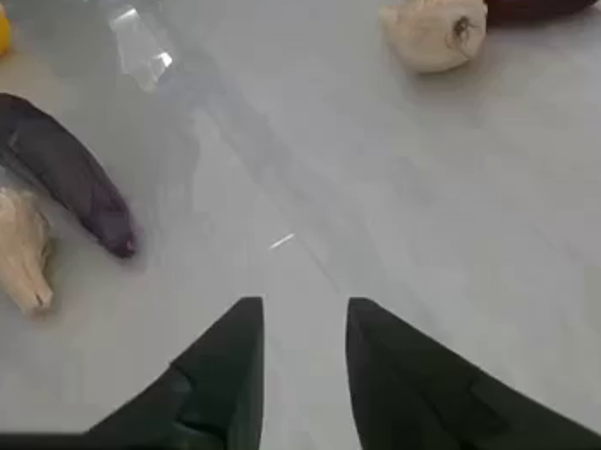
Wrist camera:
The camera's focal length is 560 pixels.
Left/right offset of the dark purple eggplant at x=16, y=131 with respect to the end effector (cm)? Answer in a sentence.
The side-to-side move that centers the gripper on the dark purple eggplant at x=16, y=131 is 14 cm to the left.

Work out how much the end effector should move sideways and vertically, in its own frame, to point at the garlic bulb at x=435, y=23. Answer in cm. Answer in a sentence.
The sideways and vertical offset from the gripper's axis to the garlic bulb at x=435, y=23 is 6 cm to the right and 5 cm up.

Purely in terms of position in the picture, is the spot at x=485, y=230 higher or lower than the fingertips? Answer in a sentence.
In the picture, the spot at x=485, y=230 appears higher than the fingertips.

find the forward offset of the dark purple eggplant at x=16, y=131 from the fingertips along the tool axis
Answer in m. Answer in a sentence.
The along-axis distance from the fingertips to the dark purple eggplant at x=16, y=131 works out to 0.19 m.

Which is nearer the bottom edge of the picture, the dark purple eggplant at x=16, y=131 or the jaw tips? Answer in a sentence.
The jaw tips are closer to the bottom edge than the dark purple eggplant at x=16, y=131.

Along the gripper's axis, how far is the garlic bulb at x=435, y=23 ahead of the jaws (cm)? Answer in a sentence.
Measured along the approach axis, the fingertips are short of the garlic bulb at x=435, y=23 by 15 cm.

